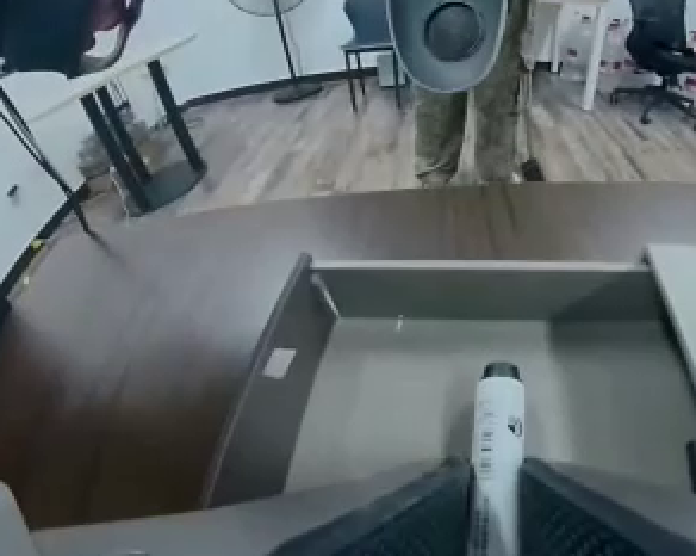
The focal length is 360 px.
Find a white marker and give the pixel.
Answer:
(492, 519)

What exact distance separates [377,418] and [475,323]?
0.057 metres

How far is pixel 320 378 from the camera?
15.9 centimetres

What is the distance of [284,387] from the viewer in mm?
142

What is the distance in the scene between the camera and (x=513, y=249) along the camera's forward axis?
0.588ft

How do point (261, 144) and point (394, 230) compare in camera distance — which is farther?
point (261, 144)

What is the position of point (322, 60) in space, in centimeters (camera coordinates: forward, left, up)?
(293.1, 31.1, 179.7)

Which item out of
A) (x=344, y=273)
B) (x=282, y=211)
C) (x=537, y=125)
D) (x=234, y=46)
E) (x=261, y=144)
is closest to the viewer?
(x=344, y=273)

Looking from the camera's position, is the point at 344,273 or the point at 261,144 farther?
the point at 261,144

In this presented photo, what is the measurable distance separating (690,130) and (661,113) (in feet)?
0.891

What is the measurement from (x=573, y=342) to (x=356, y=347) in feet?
0.309

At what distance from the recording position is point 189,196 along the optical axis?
211.7 centimetres

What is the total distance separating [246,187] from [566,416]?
2051 mm

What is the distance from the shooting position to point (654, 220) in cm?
16.4

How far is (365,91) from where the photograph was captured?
2649 millimetres

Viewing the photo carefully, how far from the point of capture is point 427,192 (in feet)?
0.762

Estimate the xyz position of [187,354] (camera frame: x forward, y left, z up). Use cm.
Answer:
(19.5, 8.5, -3.8)

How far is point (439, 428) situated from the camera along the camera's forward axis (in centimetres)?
12.7
